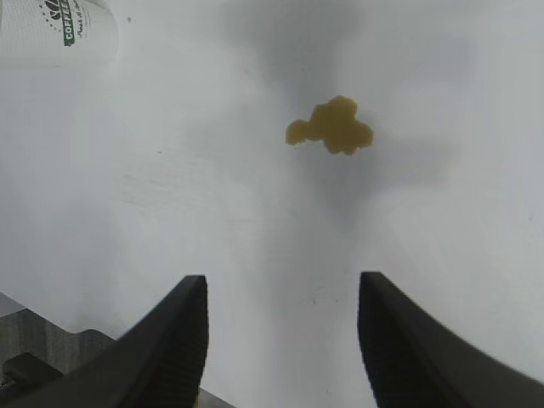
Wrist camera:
camera range to the point at (x=188, y=66) - 0.365 m.
the point at (x=457, y=298) depth (from camera) - 0.275 m.
the point at (x=373, y=206) camera distance - 0.296 m.
